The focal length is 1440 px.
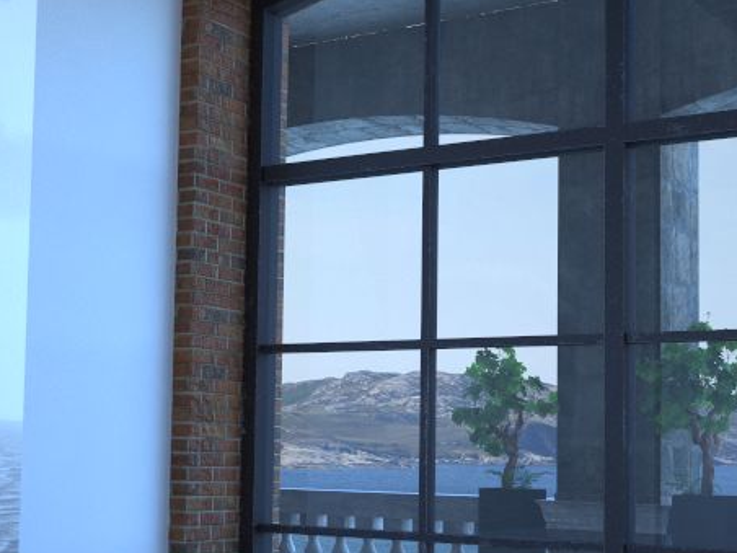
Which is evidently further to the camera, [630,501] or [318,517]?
[318,517]

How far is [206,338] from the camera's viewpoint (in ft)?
21.3

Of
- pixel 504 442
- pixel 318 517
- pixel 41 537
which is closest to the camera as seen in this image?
pixel 41 537

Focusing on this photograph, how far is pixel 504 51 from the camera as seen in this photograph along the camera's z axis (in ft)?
20.7

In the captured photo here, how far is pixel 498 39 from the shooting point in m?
6.34

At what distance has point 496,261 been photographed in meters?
6.22

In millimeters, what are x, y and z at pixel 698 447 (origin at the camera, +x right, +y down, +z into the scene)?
(1269, 664, 5685)

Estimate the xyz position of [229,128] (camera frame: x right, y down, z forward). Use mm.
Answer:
(-652, -691, 6742)

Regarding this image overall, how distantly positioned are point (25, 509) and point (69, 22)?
202 centimetres

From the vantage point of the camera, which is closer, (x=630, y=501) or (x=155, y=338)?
(x=630, y=501)

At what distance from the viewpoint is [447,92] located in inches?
253

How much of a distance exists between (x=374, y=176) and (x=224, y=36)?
98 centimetres

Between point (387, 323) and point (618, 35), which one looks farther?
point (387, 323)

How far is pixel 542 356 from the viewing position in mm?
6062

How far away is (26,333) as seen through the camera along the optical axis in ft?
18.6

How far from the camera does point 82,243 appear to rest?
5970 millimetres

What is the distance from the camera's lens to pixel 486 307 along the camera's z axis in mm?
6221

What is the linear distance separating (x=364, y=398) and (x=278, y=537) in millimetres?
784

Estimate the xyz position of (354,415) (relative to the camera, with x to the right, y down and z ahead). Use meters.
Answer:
(-0.06, 0.62, 6.49)

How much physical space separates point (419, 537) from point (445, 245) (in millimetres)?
1268

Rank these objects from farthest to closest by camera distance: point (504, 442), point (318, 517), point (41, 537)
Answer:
point (318, 517) > point (504, 442) > point (41, 537)

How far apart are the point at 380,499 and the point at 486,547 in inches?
21.5

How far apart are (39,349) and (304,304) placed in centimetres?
142
